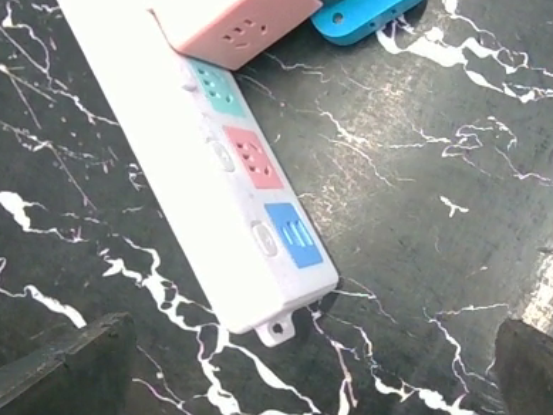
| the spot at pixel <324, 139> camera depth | 0.335 m. |
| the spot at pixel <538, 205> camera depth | 0.311 m. |
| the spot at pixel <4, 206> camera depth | 0.363 m. |
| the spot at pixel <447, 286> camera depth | 0.314 m. |
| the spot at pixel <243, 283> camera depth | 0.254 m. |
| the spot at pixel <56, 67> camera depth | 0.367 m. |
